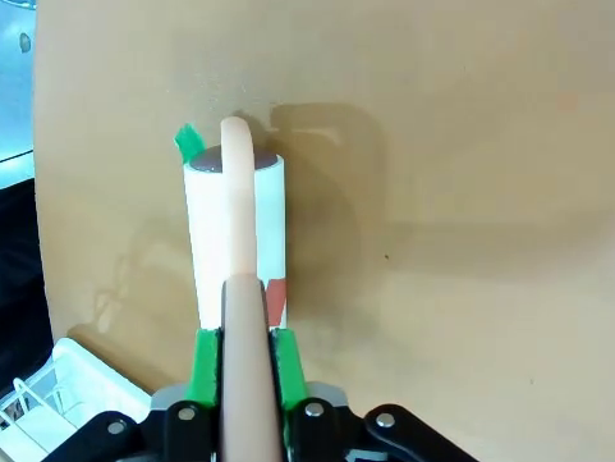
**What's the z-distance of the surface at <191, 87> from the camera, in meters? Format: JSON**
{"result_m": 0.235}

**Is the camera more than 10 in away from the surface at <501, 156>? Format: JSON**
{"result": false}

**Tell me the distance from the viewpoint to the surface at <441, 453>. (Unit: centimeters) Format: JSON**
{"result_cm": 9.3}

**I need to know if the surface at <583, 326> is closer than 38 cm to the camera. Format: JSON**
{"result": true}

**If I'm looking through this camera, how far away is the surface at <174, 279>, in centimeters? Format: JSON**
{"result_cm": 29.0}

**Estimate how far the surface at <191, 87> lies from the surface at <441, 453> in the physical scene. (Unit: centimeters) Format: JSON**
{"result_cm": 21.2}

